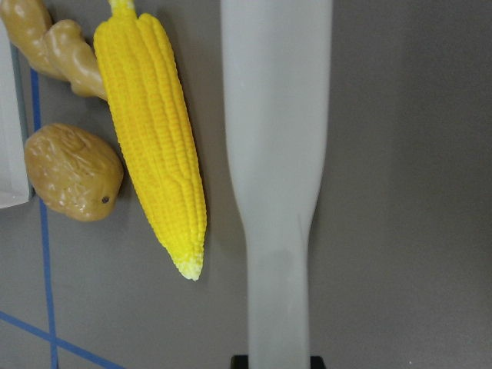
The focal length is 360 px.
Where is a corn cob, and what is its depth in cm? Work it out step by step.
Location: (134, 51)
Opposite edges: (121, 148), (190, 130)
Size in the image = sqrt((190 - 121)**2 + (148 - 130)**2) = 71 px
True size ~ 4.8 cm
Distance = focal length * true size / size in the image = 360 * 4.8 / 71 = 24.3 cm
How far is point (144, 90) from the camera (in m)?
0.23
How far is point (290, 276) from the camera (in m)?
0.17
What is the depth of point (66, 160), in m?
0.26
